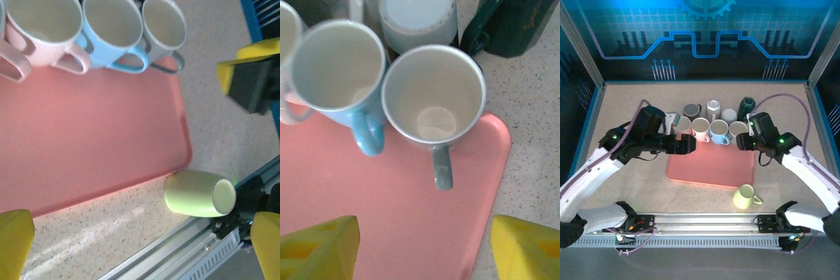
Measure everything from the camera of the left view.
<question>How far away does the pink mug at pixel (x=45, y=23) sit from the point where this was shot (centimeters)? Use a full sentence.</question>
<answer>The range from the camera to the pink mug at pixel (x=45, y=23) is 25.9 centimeters.</answer>
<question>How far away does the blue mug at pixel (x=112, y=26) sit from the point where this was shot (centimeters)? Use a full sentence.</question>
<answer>The range from the camera to the blue mug at pixel (x=112, y=26) is 30.3 centimeters.</answer>
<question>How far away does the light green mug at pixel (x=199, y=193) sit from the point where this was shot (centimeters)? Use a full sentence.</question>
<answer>The range from the camera to the light green mug at pixel (x=199, y=193) is 35.6 centimeters.</answer>
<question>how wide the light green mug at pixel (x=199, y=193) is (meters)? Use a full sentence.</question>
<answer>The breadth of the light green mug at pixel (x=199, y=193) is about 0.076 meters.</answer>
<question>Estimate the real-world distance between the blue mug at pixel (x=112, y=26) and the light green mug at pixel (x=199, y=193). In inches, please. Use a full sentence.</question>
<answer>Measured point to point, the blue mug at pixel (x=112, y=26) and the light green mug at pixel (x=199, y=193) are 10.9 inches apart.</answer>
